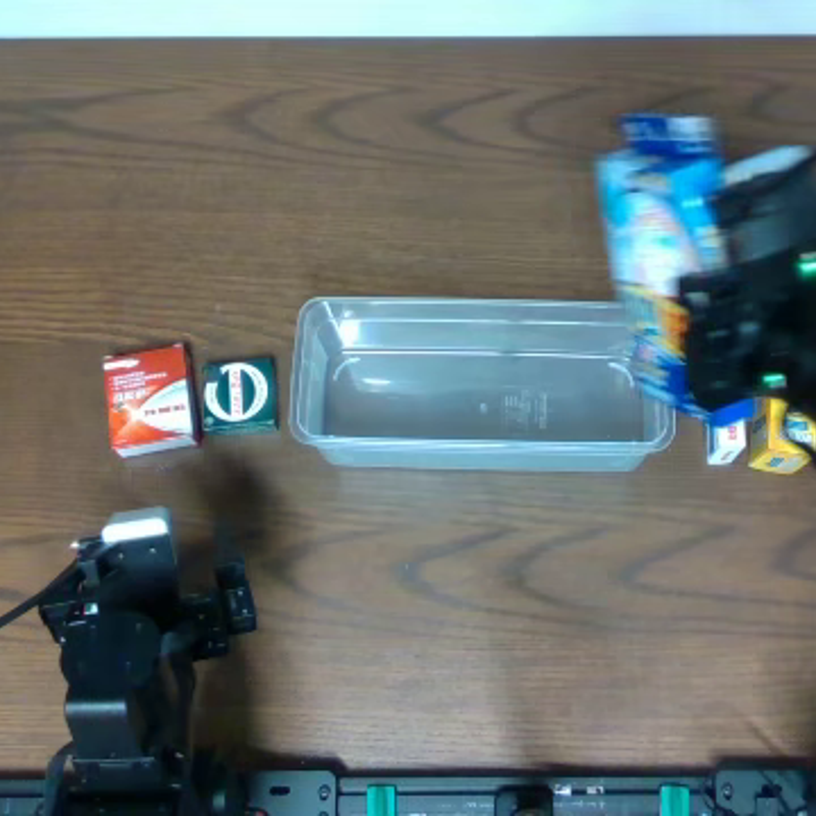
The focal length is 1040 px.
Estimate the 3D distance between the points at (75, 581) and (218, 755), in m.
0.159
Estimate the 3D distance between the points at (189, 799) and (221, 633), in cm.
13.5
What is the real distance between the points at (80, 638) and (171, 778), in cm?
10.3
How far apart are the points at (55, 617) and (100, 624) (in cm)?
13.2
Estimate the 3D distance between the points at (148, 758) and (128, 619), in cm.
8.1
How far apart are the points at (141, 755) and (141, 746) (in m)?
0.005
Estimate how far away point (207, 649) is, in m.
0.745
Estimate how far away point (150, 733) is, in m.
0.620
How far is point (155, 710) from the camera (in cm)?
61.4
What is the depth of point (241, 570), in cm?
73.7
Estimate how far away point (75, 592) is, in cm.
71.3
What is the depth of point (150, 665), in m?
0.595
